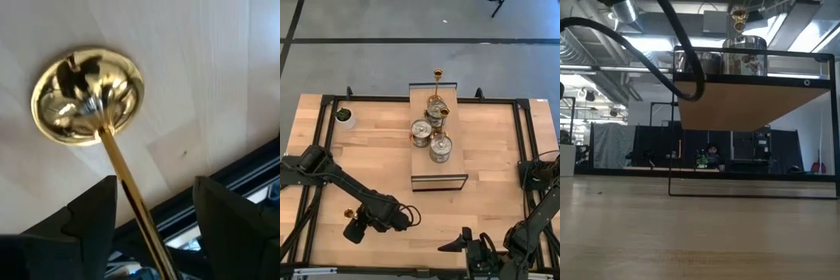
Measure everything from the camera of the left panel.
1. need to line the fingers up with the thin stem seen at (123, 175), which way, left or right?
left
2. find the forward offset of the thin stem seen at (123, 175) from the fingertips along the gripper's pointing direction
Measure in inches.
0.8 in
